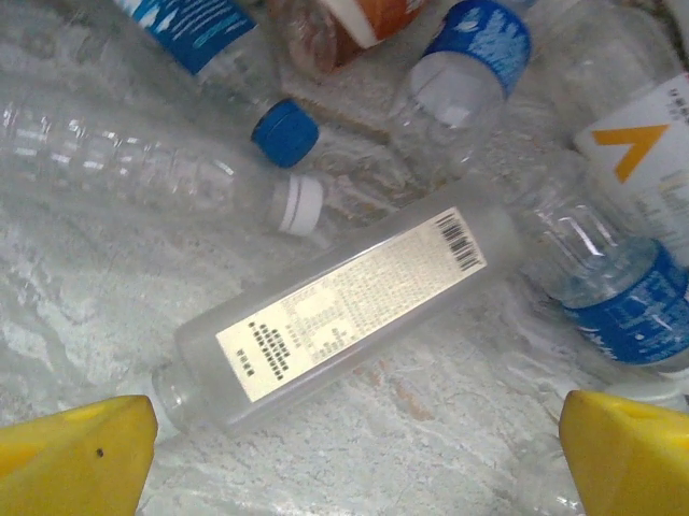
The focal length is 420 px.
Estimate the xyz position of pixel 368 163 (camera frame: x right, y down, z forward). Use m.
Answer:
(0.012, -0.058, 0.260)

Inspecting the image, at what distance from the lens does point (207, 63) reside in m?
0.195

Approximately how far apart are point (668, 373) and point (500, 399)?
94 millimetres

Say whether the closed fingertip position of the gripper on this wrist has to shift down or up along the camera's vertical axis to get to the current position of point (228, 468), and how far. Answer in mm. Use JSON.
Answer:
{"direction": "down", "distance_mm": 78}

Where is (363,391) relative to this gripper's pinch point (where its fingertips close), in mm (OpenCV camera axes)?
(7, 42, 151)

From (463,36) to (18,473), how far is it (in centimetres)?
24.2

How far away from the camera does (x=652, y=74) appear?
238 mm

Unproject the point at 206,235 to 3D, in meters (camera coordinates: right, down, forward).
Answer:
(-0.081, -0.013, 0.237)

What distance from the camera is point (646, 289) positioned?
0.216 metres

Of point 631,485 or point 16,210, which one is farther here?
point 16,210

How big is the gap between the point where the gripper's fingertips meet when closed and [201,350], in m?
0.105

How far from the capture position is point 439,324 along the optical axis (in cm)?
25.7

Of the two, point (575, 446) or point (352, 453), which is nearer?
point (575, 446)

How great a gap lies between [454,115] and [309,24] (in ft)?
0.296

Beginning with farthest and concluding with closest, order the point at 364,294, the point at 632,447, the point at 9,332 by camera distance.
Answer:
the point at 9,332 > the point at 364,294 > the point at 632,447

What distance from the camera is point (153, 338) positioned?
22.6cm

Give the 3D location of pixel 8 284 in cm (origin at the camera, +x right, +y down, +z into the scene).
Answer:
(-17.6, 1.3, 21.5)

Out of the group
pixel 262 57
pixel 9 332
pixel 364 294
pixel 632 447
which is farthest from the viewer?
pixel 262 57

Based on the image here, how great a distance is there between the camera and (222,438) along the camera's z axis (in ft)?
0.742

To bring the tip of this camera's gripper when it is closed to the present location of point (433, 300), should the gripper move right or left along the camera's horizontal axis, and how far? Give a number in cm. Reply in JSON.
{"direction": "right", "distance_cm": 3.8}

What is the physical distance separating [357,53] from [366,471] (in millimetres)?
232

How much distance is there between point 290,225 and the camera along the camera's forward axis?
0.220 metres

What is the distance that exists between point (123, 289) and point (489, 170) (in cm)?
23.1

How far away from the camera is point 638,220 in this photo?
0.823ft

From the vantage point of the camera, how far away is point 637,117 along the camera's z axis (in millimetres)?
240

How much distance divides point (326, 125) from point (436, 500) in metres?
0.232

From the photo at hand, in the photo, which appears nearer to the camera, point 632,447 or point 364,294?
point 632,447
